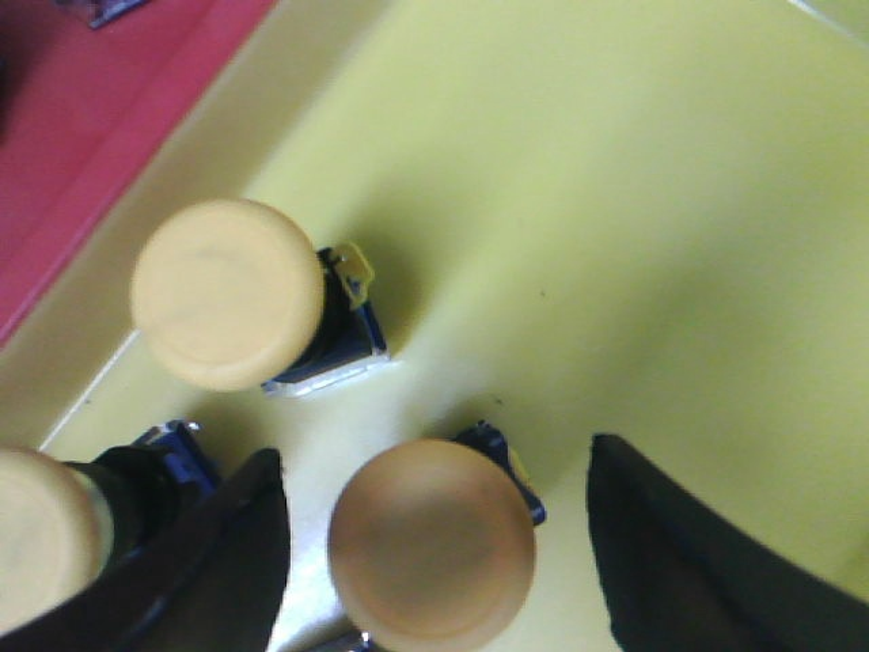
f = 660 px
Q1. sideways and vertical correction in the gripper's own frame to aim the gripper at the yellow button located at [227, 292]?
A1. In the tool frame, pointing the fingers straight at the yellow button located at [227, 292] calls for a shift of 4.1 centimetres left and 3.0 centimetres up.

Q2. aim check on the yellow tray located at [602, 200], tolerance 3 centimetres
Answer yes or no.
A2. No.

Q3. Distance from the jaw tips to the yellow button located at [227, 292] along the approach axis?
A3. Still 2.2 centimetres.

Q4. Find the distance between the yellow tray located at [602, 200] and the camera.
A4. The camera is 19.6 centimetres from the yellow tray located at [602, 200].

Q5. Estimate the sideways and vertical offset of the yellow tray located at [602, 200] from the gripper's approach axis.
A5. To center the yellow tray located at [602, 200] on the tool axis, the gripper moves 4.8 centimetres right and 3.3 centimetres up.

